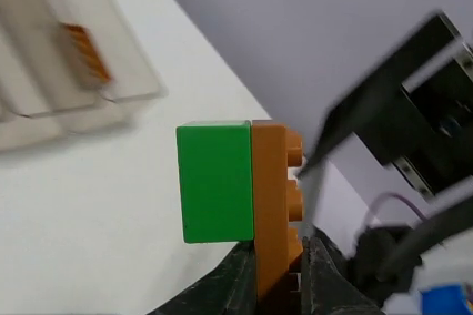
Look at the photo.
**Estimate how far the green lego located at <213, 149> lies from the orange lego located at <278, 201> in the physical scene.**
Straight line: 2.2 cm.

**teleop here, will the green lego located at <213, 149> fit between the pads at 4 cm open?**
yep

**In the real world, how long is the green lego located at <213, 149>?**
Roughly 3.3 cm.

